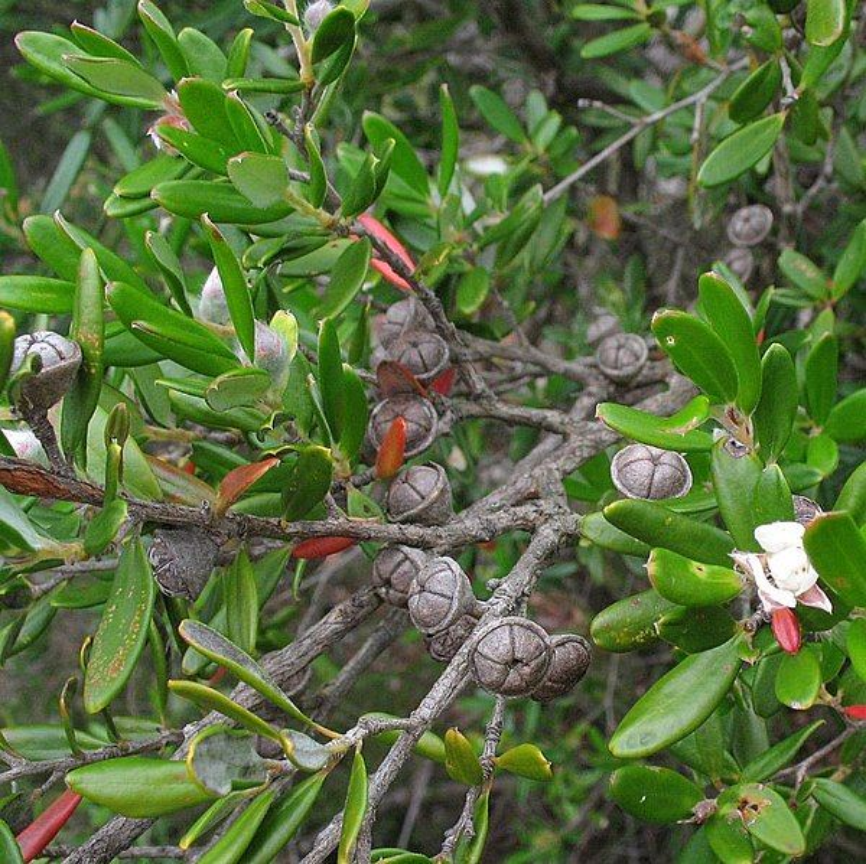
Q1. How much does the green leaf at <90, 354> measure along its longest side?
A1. approx. 19 millimeters

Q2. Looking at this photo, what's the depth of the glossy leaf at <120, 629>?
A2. approx. 149 millimeters

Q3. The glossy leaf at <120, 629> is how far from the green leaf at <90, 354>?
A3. approx. 27 millimeters

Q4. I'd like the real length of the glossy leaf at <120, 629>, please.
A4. approx. 17 millimeters

